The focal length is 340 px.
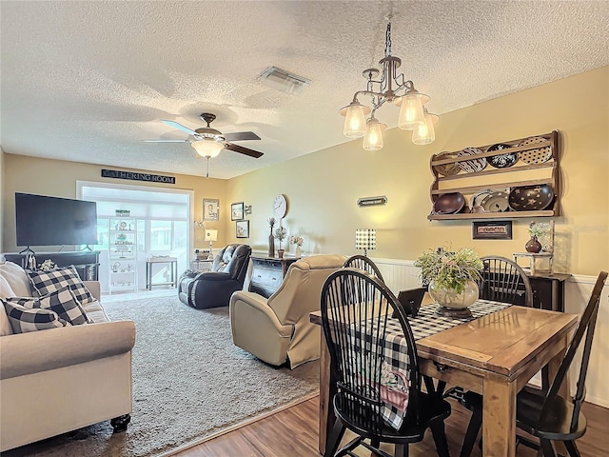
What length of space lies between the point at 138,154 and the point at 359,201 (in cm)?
367

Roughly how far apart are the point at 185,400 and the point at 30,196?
4472 mm

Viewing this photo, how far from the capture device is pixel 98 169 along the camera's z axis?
624 centimetres

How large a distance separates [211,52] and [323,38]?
2.61 feet

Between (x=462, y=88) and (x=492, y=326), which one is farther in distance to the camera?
(x=462, y=88)

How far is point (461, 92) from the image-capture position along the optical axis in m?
3.07

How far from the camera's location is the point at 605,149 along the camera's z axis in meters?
2.56

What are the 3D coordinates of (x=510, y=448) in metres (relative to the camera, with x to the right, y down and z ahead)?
(0.75, 0.80, 1.23)

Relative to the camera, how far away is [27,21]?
6.61ft

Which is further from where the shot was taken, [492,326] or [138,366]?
[138,366]

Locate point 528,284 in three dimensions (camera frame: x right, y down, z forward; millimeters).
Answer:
(1506, 374, 2264)

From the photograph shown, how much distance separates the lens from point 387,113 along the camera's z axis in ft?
11.9

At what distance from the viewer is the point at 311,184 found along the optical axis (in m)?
5.43

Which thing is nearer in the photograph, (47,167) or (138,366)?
(138,366)

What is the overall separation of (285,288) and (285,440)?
111 cm

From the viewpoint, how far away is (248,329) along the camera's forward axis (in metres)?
3.23

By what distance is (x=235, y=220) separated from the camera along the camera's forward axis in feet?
24.7

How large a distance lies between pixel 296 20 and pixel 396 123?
221 cm

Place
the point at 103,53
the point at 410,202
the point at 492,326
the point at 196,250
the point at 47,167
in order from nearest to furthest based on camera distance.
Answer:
the point at 492,326 < the point at 103,53 < the point at 410,202 < the point at 47,167 < the point at 196,250

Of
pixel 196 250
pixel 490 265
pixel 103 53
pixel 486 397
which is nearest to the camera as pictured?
pixel 486 397

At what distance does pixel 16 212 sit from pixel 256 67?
4588 millimetres

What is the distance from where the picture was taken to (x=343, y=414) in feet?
4.95

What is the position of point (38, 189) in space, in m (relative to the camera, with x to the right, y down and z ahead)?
(-4.48, -0.65, 5.68)
